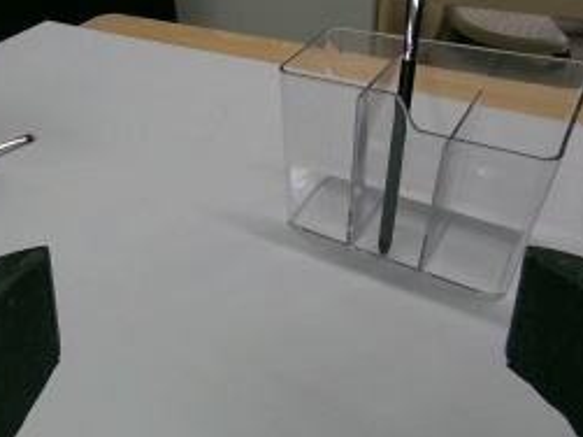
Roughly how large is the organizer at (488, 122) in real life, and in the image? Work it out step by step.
Physical size ~ 12.5 cm
Edges: (281, 90), (548, 184)
Apparent size = sqrt((548 - 281)**2 + (184 - 90)**2) = 283 px
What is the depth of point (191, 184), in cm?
35.3
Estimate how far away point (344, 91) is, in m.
0.230
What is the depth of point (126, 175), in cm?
37.1
